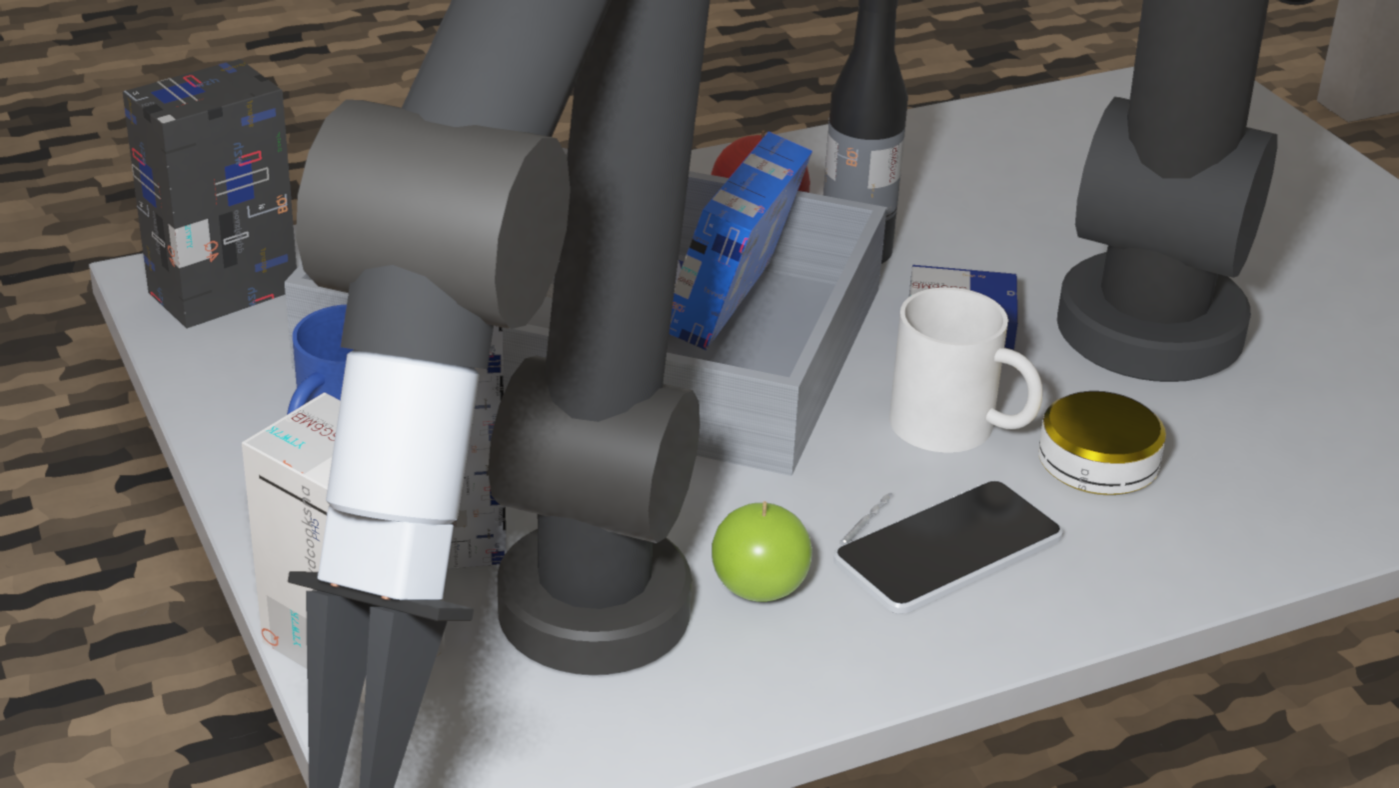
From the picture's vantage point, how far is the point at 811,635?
1.359 metres

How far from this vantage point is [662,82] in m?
1.185

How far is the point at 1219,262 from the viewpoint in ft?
5.097

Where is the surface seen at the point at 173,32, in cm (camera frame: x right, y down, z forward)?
(-85.1, -58.4, 349.2)

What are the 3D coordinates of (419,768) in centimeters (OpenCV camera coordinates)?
(-16.2, 21.7, 125.0)

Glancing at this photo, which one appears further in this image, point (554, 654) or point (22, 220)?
point (22, 220)

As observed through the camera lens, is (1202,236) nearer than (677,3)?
No

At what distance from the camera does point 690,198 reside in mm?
1698

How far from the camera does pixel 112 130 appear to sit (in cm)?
321.2

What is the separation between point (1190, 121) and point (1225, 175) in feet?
0.168

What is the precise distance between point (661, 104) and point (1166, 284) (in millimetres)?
550

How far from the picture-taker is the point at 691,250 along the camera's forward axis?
1505mm

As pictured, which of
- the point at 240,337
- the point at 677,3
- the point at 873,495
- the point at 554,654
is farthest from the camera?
the point at 240,337

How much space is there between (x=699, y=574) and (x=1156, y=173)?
0.449 m

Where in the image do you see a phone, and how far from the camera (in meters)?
[946, 546], 1.425 meters

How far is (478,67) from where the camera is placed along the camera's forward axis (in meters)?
1.018

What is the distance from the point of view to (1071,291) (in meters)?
1.644

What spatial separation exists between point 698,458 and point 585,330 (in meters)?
0.294
